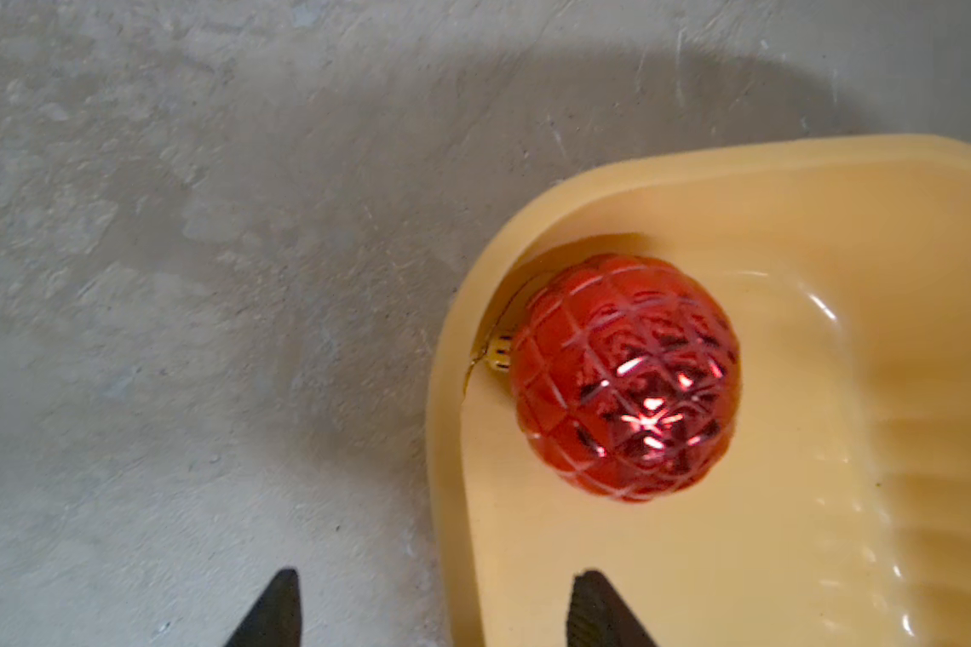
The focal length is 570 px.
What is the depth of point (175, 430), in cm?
15.3
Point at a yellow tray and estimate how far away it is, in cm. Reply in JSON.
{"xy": [922, 589], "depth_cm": 17.7}
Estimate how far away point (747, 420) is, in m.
0.18
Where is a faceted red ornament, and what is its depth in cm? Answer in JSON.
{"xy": [622, 344], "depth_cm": 12.4}
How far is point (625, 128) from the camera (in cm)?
19.1
